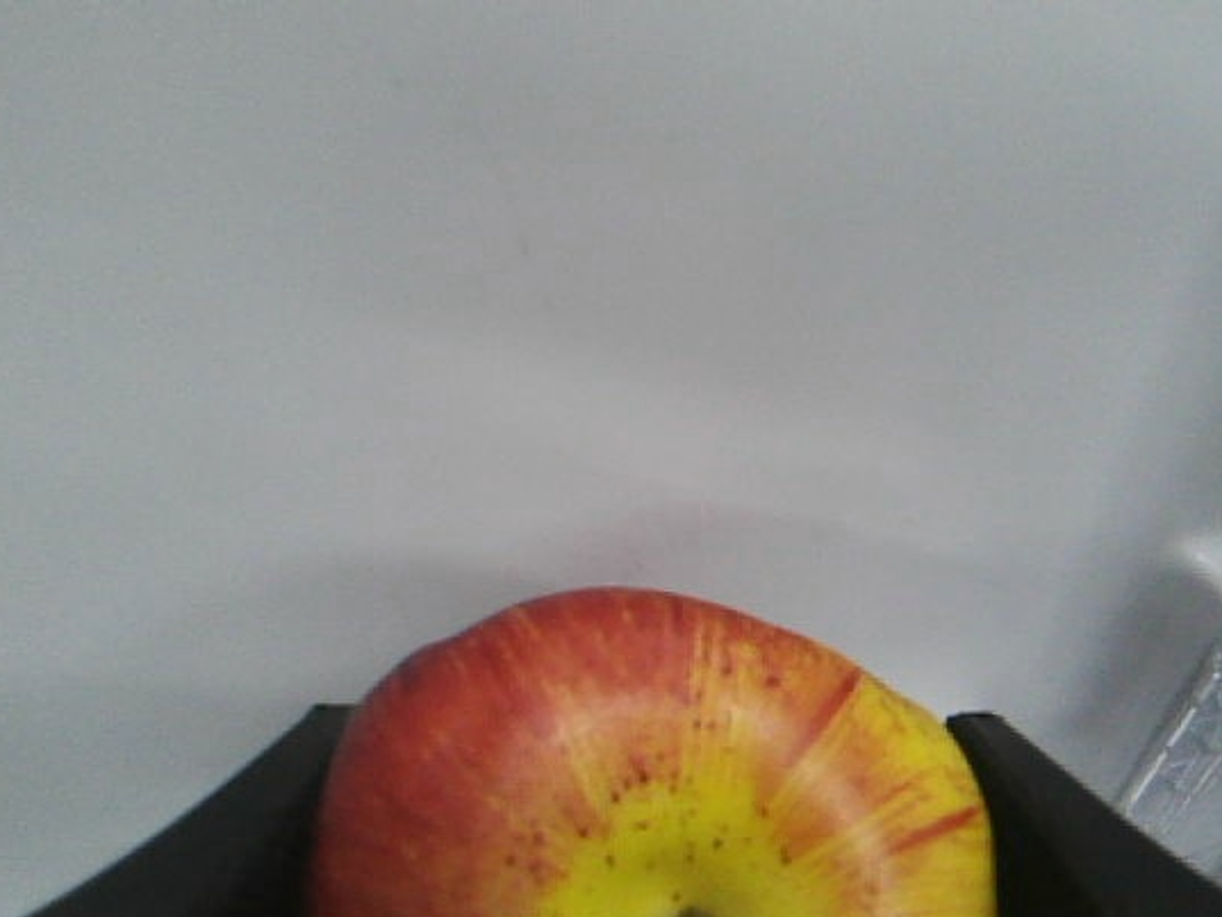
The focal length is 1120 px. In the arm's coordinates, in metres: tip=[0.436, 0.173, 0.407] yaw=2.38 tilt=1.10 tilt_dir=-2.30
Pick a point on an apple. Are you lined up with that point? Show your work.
Apple: pixel (665, 865)
Where the gripper would land, going straight down: (664, 794)
Error right in the image ≈ 0.000 m
Error up in the image ≈ -0.016 m
Image right, in the arm's axes = (cos(yaw), sin(yaw)) = (cos(2.38), sin(2.38)) = (-0.724, 0.690)
Image up, in the arm's axes = (-sin(yaw), cos(yaw)) = (-0.690, -0.724)
Move = error right × image right + error up × image up = 0.000 × (-0.724, 0.690) + (-0.016) × (-0.690, -0.724) = (0.011, 0.012) m
New position = tip + move = (0.436, 0.173) + (0.011, 0.012) = (0.447, 0.185) m
Distance to move = √(0.011² + 0.012²) = 0.016 m
Lined up (within 0.02 m)? 0.016 < 0.02, so yes
